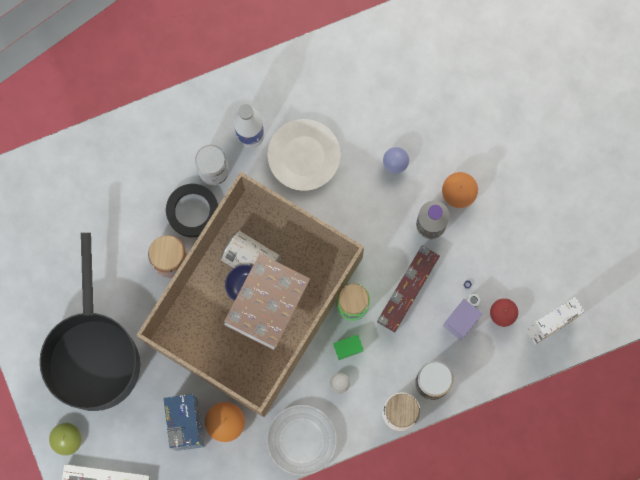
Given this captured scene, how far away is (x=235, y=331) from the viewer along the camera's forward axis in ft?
12.256

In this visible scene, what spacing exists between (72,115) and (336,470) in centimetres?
115.9

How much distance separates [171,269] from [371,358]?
1.530 feet

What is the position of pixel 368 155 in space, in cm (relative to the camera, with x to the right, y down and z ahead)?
(10.5, -18.3, 392.5)

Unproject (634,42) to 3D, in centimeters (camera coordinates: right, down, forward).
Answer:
(68.7, -43.1, 396.1)

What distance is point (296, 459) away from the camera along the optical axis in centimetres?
382.1

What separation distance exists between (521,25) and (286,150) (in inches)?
23.00

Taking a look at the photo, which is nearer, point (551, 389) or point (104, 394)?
point (104, 394)

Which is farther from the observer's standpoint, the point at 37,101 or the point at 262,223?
the point at 37,101

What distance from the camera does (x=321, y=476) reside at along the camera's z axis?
15.199 ft

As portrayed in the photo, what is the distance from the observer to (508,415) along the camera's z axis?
15.270 feet

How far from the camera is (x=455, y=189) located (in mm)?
3842

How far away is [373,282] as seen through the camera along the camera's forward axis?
3.883 meters

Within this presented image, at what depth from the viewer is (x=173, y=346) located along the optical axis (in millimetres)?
3860

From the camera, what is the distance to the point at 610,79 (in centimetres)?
394.9

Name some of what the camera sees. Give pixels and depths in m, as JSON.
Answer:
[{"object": "bottle", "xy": [432, 219], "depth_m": 3.757}, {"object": "box", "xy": [555, 320], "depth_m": 3.686}]

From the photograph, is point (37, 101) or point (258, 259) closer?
point (258, 259)

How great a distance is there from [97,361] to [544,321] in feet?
3.113
